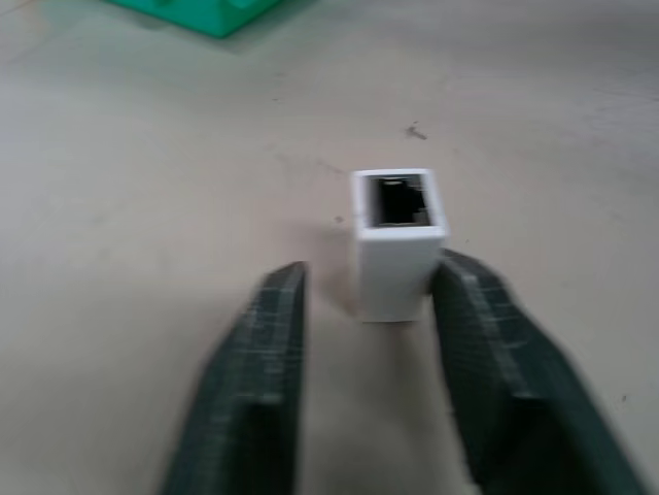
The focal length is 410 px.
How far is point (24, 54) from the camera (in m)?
0.172
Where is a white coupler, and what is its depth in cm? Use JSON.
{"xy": [399, 242], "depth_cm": 8.0}
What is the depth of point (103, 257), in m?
0.111
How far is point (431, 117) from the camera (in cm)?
15.2
